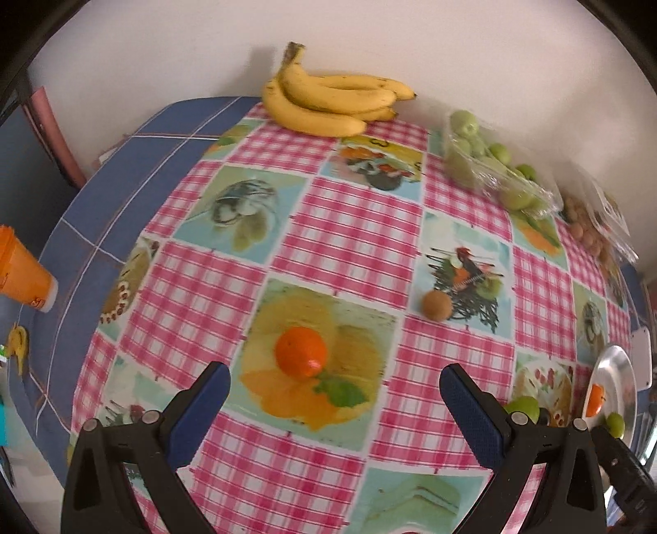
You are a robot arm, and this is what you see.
**Question:** If an ultrasonic sensor beside the lens pinged both, which echo would return first: the green fruit at (464,123) or the orange at (299,351)?
**Answer:** the orange

**Question:** If someone behind the camera can't find the orange at (299,351), should I say check to the right or left of the green fruit at (464,123)?
**Answer:** left

**Question:** To drag the small brown fruit at (436,303) toward the middle of the image, which side of it do you hold, left or right?
**Answer:** left

**Question:** If the orange at (299,351) were put where the green fruit at (464,123) is and the green fruit at (464,123) where the orange at (299,351) is, would the green fruit at (464,123) be moving toward the camera?
**Answer:** yes

